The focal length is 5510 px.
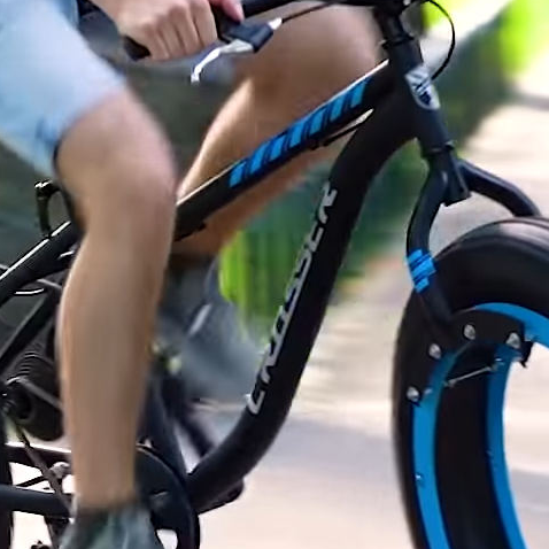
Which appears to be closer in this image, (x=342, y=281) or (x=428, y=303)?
(x=428, y=303)

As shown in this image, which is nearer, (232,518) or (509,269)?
(509,269)

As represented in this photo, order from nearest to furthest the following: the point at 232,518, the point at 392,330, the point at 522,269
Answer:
the point at 522,269
the point at 232,518
the point at 392,330

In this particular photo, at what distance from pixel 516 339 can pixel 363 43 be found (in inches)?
34.7

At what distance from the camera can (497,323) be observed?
746 cm

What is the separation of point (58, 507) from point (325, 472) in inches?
142

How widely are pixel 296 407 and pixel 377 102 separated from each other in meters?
5.04

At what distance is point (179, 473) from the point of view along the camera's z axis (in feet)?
27.2

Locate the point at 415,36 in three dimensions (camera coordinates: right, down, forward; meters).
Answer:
(0.20, -0.33, 7.71)

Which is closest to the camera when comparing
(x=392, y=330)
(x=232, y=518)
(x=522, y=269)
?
(x=522, y=269)

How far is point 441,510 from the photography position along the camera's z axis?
26.1ft

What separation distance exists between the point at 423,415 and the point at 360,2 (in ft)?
2.23

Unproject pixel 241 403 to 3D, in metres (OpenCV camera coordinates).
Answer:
(-0.05, 0.20, 8.34)

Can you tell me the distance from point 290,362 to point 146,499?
1.09ft

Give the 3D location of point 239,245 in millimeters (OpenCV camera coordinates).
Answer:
(-90, -75, 14168)

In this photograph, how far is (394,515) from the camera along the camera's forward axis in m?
11.2

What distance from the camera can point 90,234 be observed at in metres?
7.68

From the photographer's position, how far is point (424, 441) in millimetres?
7903

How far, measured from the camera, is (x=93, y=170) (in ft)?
24.9

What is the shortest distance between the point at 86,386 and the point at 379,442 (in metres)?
4.57

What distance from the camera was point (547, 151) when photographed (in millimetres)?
19339

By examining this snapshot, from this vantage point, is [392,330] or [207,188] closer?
[207,188]

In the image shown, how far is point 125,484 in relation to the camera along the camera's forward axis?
7.94 m
